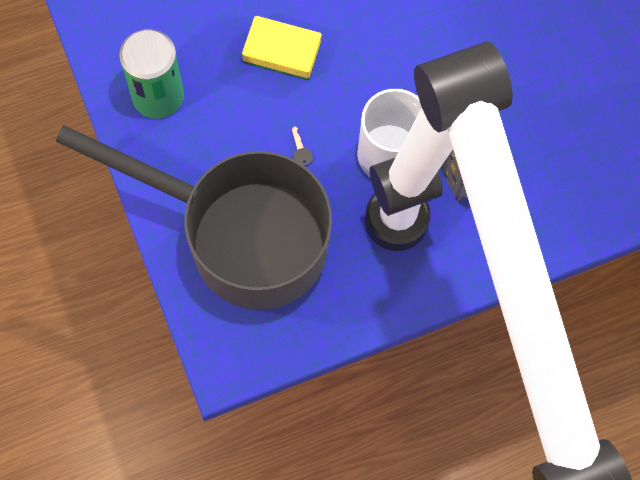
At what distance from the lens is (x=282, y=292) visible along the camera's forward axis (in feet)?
4.58

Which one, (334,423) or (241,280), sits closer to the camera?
(241,280)

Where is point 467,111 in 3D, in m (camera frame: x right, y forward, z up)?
(0.123, 1.004, 0.107)

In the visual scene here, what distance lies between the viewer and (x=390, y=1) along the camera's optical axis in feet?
5.23

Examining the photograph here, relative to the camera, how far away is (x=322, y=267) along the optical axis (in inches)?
57.39

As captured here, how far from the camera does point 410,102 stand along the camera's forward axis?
145.4 cm

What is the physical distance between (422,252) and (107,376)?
2.689ft

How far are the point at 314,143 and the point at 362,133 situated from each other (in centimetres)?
10.8

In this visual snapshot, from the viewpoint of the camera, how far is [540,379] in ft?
3.27

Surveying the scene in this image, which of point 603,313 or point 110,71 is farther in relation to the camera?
point 603,313

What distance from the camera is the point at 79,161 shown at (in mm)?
2224

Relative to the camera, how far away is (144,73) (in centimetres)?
141.9

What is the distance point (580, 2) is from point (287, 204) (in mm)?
481

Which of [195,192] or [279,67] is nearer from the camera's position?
[195,192]

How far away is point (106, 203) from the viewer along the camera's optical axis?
2199 millimetres

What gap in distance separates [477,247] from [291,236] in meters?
0.23

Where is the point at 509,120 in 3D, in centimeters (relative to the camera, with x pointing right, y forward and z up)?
(24.2, 154.2, 15.3)
